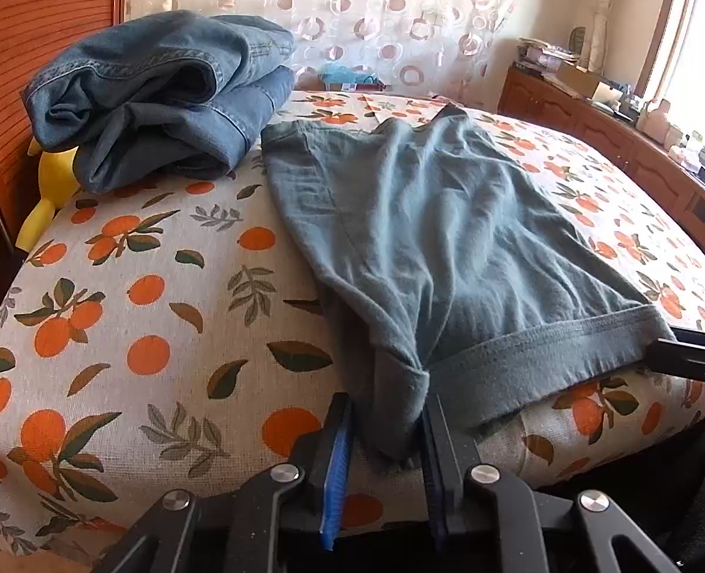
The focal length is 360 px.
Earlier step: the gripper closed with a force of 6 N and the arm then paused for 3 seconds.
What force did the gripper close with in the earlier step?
The gripper closed with a force of 6 N.
How much distance separates the camera from the surface at [667, 232] in cm? A rough figure will do. Format: JSON
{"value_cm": 30}
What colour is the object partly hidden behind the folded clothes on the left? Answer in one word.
Yellow
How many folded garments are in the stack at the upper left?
Two garments
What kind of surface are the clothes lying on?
They are lying on a surface covered with a pale cloth printed with fruit and leaves.
